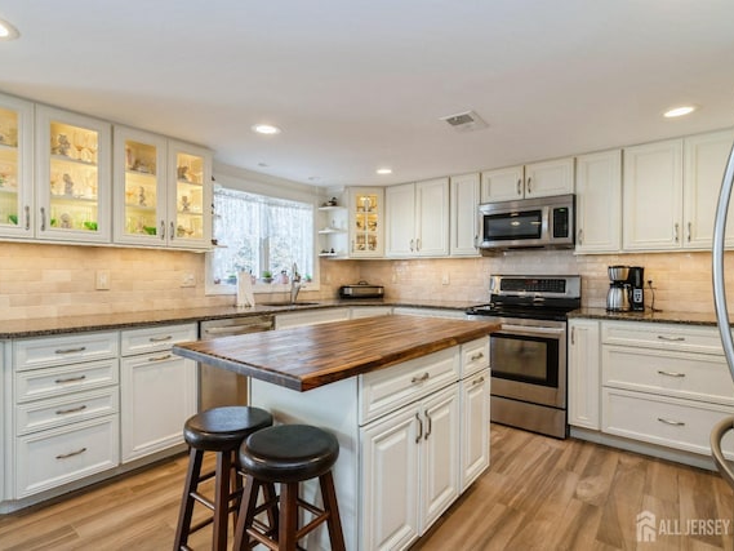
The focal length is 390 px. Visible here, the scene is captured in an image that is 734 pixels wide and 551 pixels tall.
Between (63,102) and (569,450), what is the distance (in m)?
4.11

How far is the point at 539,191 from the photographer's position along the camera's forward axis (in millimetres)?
3608

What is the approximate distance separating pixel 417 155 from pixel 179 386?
2609 mm

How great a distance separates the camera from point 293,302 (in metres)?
4.19

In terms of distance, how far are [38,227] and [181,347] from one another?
157 cm

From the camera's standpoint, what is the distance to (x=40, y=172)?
2.39 meters

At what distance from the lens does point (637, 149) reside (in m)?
3.17

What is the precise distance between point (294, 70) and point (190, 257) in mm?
2054

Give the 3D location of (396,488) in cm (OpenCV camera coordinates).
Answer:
(12, 88, 164)

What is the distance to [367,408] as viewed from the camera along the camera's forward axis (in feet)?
4.86

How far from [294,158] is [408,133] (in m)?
1.14

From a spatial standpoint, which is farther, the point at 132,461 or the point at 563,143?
the point at 563,143

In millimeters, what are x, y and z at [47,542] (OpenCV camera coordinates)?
(-1509, 1259, 1833)

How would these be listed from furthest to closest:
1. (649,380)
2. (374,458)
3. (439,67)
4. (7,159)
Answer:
(649,380) > (7,159) > (439,67) > (374,458)

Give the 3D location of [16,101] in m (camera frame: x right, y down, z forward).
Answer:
(-2.06, -1.02, 2.27)

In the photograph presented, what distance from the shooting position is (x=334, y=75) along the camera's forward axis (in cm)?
205

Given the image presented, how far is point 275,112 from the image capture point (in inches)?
99.8

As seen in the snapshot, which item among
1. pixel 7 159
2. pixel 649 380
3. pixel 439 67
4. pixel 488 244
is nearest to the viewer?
pixel 439 67

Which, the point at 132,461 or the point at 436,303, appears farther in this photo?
the point at 436,303

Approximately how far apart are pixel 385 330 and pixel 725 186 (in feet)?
4.76

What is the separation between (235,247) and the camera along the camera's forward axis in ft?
12.8

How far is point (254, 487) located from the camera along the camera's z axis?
4.55 feet

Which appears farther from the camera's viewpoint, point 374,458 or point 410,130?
point 410,130
